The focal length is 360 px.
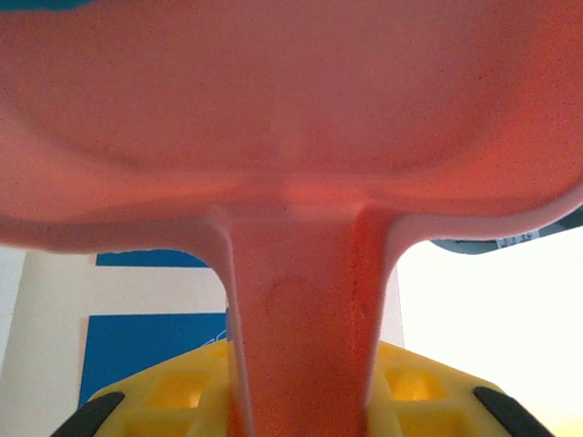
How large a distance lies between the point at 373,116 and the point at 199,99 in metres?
0.04

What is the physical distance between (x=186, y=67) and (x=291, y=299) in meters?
0.06

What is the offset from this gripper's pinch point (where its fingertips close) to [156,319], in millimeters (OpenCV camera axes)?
(-316, 200, 734)

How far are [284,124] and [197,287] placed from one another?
33.44 inches

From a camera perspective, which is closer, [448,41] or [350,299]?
[350,299]

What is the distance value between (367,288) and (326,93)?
4.8cm

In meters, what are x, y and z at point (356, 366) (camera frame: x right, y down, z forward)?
(0.012, 0.028, 0.066)

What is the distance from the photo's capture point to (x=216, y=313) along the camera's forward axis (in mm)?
874

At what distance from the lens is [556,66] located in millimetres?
79

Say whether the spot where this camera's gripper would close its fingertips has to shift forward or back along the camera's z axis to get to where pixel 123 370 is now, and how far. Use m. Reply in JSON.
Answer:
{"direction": "forward", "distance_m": 0.681}

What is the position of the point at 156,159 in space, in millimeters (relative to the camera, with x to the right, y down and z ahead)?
(-31, -13, 81)

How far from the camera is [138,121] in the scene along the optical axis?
0.267 feet

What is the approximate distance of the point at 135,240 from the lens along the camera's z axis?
5.8 centimetres

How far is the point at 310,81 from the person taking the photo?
0.09 metres

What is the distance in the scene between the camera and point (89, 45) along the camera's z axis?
8.0 cm

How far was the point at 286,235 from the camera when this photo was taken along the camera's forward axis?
0.207 feet

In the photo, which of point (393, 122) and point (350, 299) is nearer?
point (350, 299)

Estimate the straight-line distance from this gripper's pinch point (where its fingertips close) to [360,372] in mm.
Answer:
30

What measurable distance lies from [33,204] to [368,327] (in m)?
0.06

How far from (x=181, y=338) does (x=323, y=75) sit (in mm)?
853

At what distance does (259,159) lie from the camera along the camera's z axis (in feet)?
0.27

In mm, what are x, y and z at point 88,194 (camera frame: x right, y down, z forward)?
(-38, -4, 67)

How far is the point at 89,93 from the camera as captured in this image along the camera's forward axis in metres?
0.08

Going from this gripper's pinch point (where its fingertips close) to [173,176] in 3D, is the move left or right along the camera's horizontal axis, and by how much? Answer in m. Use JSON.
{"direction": "left", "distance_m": 0.028}
